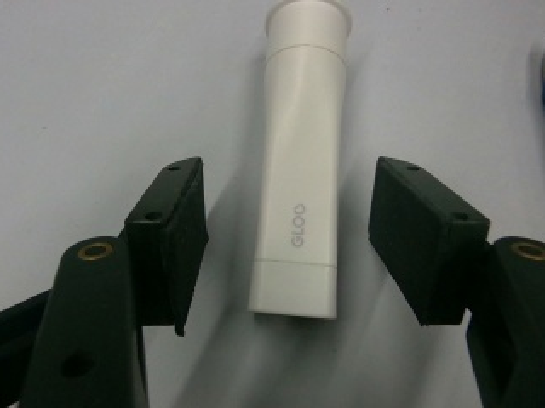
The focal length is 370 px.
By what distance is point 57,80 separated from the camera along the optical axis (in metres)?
0.126

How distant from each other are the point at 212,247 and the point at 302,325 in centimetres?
3.3

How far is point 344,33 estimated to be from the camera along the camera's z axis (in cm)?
10.8

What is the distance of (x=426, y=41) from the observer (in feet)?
0.428

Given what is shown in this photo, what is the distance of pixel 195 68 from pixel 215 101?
16mm

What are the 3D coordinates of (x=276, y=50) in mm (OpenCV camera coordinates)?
(1, -44, 105)

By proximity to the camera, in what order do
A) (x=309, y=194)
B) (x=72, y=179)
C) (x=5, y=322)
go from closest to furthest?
(x=5, y=322), (x=309, y=194), (x=72, y=179)

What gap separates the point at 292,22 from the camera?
0.104 metres

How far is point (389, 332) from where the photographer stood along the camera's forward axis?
0.098 metres

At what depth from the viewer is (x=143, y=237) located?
0.064 meters

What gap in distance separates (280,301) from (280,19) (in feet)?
0.261

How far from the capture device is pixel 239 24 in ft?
0.439

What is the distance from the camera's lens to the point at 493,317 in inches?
2.42

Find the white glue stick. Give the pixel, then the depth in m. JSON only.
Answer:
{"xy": [302, 170], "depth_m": 0.092}

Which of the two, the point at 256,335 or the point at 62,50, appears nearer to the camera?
the point at 256,335

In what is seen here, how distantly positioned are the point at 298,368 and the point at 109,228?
0.218 ft

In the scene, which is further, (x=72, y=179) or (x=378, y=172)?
(x=72, y=179)

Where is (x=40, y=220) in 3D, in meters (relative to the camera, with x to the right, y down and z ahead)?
(-0.070, 0.005, 0.109)
